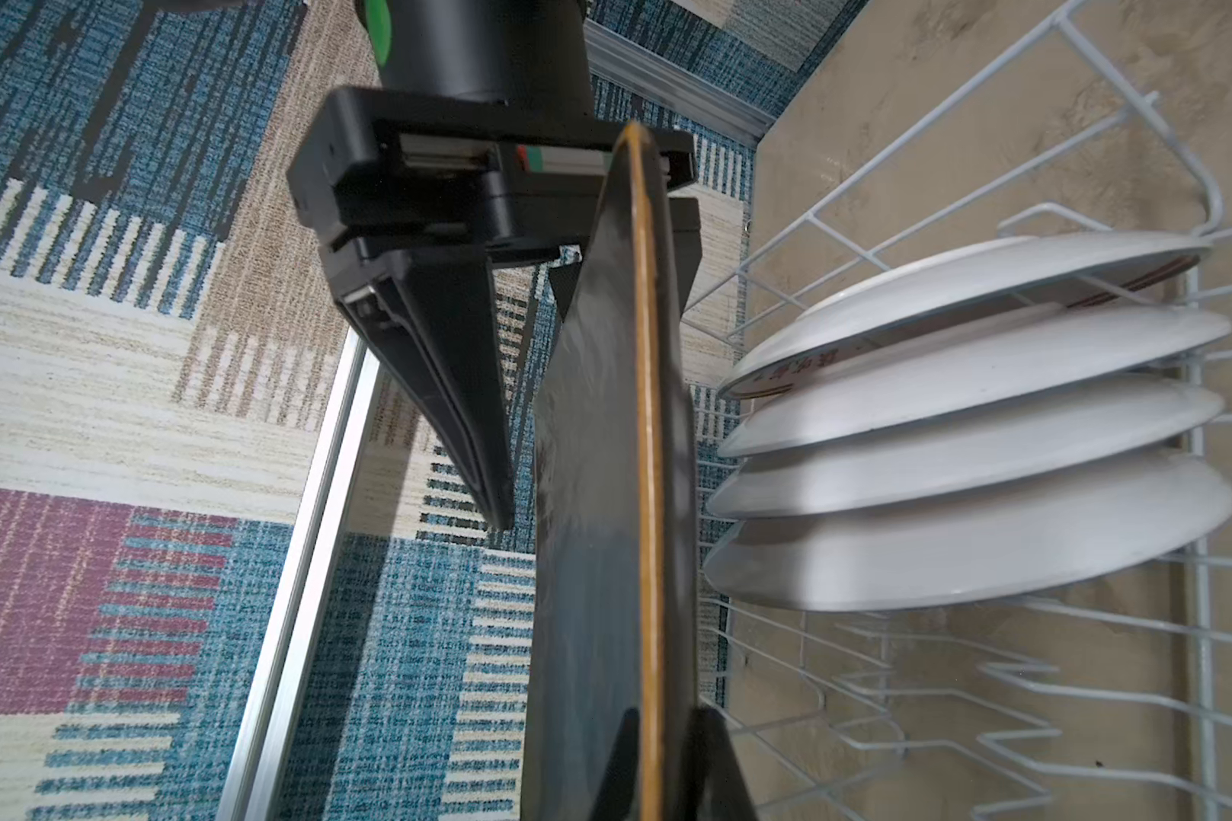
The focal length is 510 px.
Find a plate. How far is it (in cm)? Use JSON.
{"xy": [1072, 525], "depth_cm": 14.7}
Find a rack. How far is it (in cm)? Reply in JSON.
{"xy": [853, 680], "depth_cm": 36.3}
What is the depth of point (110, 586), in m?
0.37
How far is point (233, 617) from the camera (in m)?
0.40
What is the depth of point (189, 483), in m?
0.40
